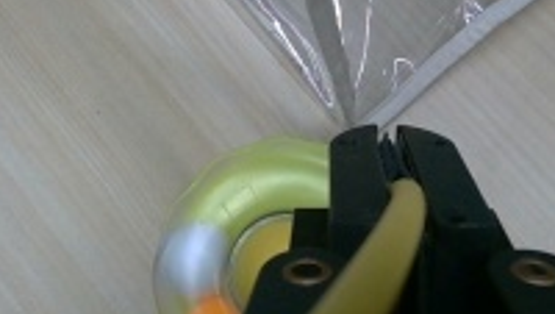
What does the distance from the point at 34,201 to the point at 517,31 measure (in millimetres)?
258

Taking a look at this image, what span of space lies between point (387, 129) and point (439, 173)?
0.211m

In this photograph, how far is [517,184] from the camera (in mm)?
295

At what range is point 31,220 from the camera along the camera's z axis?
0.287 metres

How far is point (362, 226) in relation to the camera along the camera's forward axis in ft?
0.266

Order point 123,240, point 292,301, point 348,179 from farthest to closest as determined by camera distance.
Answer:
point 123,240, point 348,179, point 292,301

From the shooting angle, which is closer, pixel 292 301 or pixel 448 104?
pixel 292 301

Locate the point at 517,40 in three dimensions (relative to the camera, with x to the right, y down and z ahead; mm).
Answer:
(130, -63, 314)

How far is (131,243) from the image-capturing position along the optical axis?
11.23 inches

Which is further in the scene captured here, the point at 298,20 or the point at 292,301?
the point at 298,20

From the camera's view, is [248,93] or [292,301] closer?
[292,301]

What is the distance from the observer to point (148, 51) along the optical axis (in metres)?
0.308

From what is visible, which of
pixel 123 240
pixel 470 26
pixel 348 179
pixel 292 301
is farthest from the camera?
pixel 470 26

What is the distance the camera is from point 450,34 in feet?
1.009

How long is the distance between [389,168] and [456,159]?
0.53 inches

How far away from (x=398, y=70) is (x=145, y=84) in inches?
4.97

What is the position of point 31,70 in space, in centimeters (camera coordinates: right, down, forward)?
(-11.8, -4.2, 30.5)

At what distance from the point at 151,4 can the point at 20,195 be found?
112 millimetres

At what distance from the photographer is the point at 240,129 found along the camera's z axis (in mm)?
299

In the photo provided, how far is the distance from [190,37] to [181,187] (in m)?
0.077

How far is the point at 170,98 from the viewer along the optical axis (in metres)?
0.302

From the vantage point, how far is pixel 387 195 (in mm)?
88

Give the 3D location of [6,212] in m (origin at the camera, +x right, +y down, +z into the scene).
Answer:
(-0.122, 0.025, 0.288)
